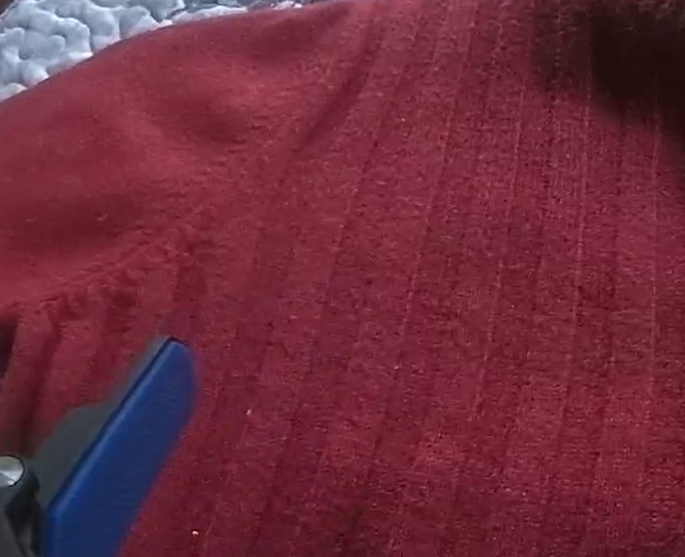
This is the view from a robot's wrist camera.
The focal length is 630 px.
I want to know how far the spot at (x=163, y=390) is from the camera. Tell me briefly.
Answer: Looking through the camera, the spot at (x=163, y=390) is about 0.11 metres away.
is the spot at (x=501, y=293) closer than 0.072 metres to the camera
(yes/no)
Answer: No
